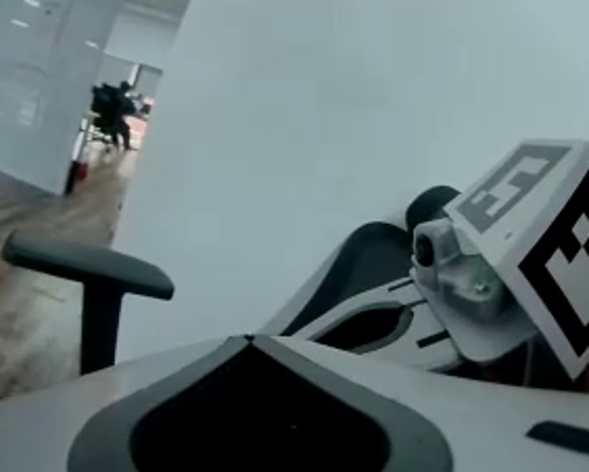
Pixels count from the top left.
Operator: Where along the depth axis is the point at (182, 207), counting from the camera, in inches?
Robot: Close to 24.6 in.
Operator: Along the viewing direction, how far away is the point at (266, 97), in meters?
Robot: The camera is 0.581 m from the point at (266, 97).
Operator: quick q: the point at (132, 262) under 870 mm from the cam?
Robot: Yes.
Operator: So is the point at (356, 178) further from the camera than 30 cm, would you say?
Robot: Yes.
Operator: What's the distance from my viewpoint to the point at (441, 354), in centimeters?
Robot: It's about 13.3 cm away.
